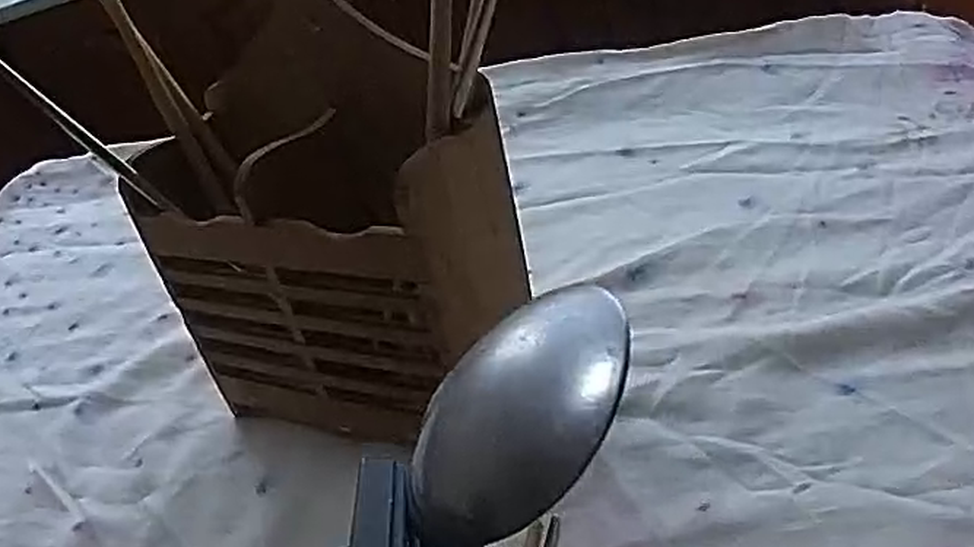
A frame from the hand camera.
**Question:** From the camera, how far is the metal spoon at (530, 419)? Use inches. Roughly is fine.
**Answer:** 4 inches

